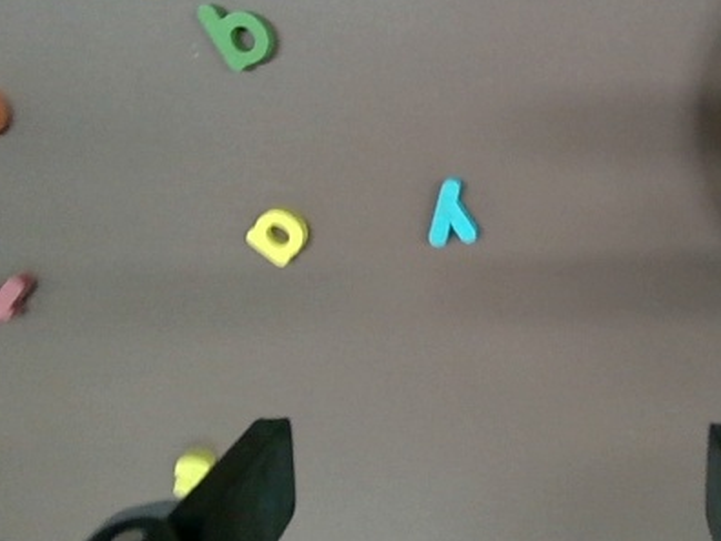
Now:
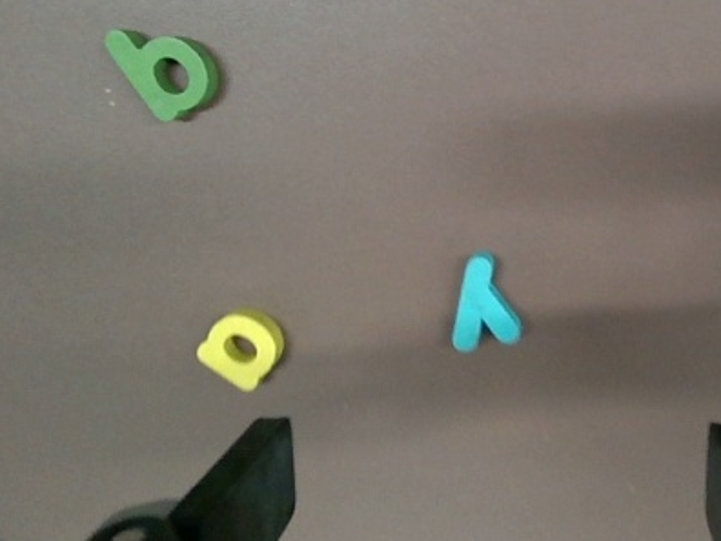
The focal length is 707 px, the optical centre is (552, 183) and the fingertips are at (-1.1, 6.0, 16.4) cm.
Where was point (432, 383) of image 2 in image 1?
[411, 269]
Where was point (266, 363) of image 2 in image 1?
[295, 247]
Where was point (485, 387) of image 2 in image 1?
[449, 275]
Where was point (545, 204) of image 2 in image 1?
[499, 148]
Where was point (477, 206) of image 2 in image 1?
[452, 145]
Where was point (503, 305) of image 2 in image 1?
[466, 215]
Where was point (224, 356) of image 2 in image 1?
[266, 240]
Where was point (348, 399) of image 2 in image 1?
[351, 277]
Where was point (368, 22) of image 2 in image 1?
[383, 10]
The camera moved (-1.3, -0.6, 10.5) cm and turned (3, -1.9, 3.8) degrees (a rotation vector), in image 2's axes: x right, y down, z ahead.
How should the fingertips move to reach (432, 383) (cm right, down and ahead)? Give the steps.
Same point in image 1: (411, 269)
Lens distortion: small
Without the rotation = (411, 269) rotated by (-3, 1.9, -3.8) degrees = (441, 315)
Shift in y = 315 - 383 = -68 px
Pixels from centre = 315 - 183 = 132 px
Depth = (focal length * move down - pixels from centre * move ahead) / shift = (707 * (-0.6) - 132 * 10.5) / (-68) = (-424.2 - 1386) / (-68) = -1810.2 / (-68) = 26.6 cm
Right of the camera = (x - centre x) * depth / focal length = (432 - 552) * 26.6 / 707 = -4.5 cm
Down from the camera = (y - centre y) * depth / focal length = (383 - 183) * 26.6 / 707 = 7.5 cm
From the fingertips = (right, down, depth) - fingertips = (-4.5, 7.5, 26.6) - (-1.1, 6.0, 16.4) = (-3.4, 1.5, 10.2) cm
Between the fingers? no
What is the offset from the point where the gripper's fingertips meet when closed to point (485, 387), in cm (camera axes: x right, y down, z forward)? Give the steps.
Same point in image 1: (449, 275)
Lens distortion: small
Without the rotation = (449, 275) rotated by (-3, 1.9, -3.8) degrees = (480, 318)
Shift in y = 318 - 387 = -69 px
Pixels from centre = 318 - 183 = 135 px
Depth = (focal length * move down - pixels from centre * move ahead) / shift = (707 * (-0.6) - 135 * 10.5) / (-69) = (-424.2 - 1417.5) / (-69) = -1841.7 / (-69) = 26.7 cm
Right of the camera = (x - centre x) * depth / focal length = (485 - 552) * 26.7 / 707 = -2.5 cm
Down from the camera = (y - centre y) * depth / focal length = (387 - 183) * 26.7 / 707 = 7.7 cm
From the fingertips = (right, down, depth) - fingertips = (-2.5, 7.7, 26.7) - (-1.1, 6.0, 16.4) = (-1.4, 1.7, 10.3) cm
Between the fingers? no
